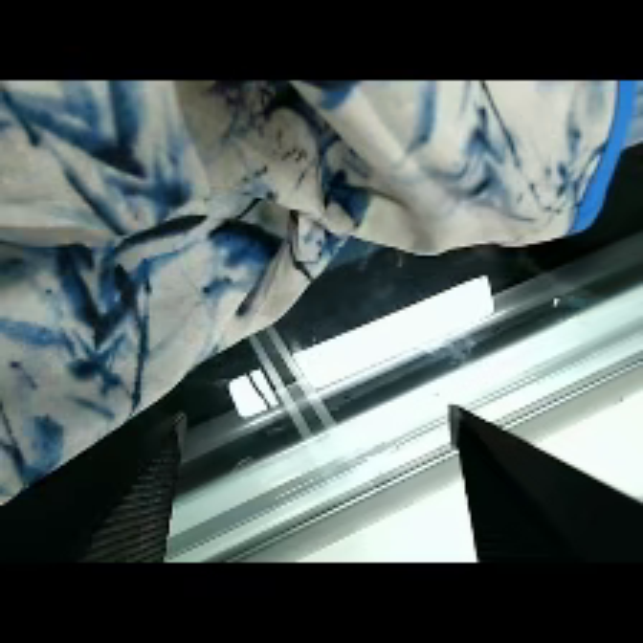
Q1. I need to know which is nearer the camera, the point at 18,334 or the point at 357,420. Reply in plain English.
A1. Looks like the point at 18,334.

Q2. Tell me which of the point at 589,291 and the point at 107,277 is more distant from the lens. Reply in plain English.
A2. The point at 589,291 is more distant.

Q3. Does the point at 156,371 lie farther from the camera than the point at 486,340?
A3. nope

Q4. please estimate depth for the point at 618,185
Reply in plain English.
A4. It's roughly 10.5 inches from the lens.

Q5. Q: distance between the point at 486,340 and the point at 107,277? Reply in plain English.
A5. 5.9 inches or so.

